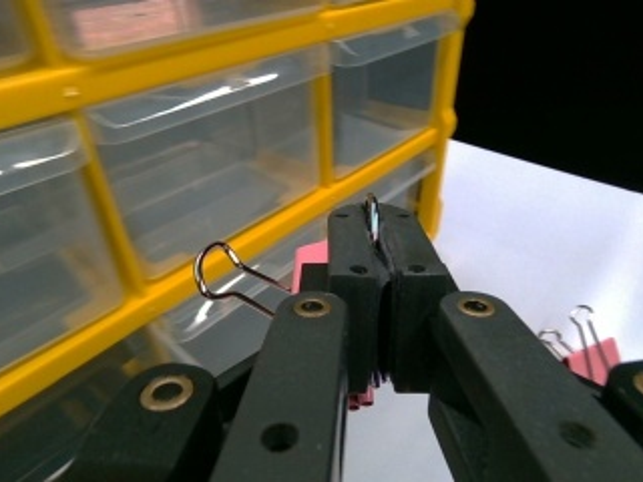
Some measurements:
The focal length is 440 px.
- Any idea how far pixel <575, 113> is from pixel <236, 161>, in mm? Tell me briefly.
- Going straight from pixel <575, 113> to pixel <236, 161> covers 1166 millimeters.
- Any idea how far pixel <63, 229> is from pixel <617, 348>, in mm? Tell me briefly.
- Going straight from pixel <63, 229> to pixel <617, 348> covers 352 millimeters.
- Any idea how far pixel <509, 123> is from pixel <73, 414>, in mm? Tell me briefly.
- Going straight from pixel <509, 123> to pixel <73, 414> covers 1277 millimeters.
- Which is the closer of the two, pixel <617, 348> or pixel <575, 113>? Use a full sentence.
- For pixel <617, 348> versus pixel <575, 113>, closer to the camera is pixel <617, 348>.
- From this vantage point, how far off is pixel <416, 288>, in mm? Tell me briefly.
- The camera depth at pixel <416, 288> is 83 millimeters.
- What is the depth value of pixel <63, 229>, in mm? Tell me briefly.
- Along the camera's viewing axis, pixel <63, 229> is 159 millimeters out.
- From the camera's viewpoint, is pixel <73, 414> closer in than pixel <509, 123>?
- Yes.
